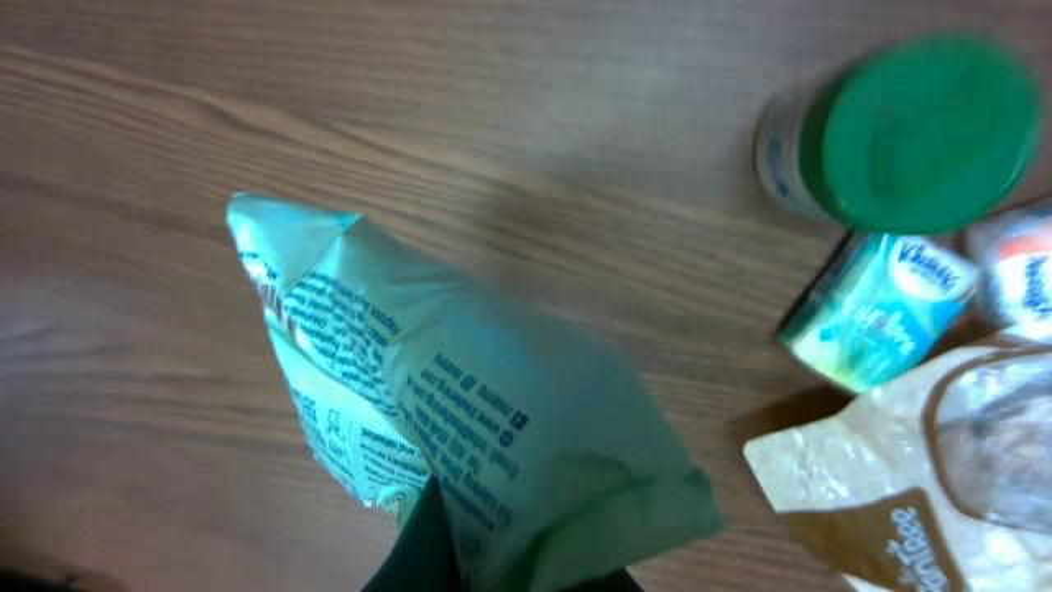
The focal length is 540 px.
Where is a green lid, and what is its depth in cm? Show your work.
Pixel: (922, 124)
Edges: (920, 40), (920, 234)
Apparent span = 234 - 40 = 194 px
Real span ≈ 6.2 cm
Distance = focal length · real span / apparent span = 540 · 6.2 / 194 = 17.3 cm
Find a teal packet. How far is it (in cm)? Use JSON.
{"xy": [885, 298], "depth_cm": 23.6}
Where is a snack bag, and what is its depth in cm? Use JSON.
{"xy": [908, 482], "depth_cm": 23.9}
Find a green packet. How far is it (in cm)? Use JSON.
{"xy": [454, 387], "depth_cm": 9.0}
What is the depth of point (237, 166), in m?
0.296
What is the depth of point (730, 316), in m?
0.276
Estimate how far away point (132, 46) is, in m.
0.289
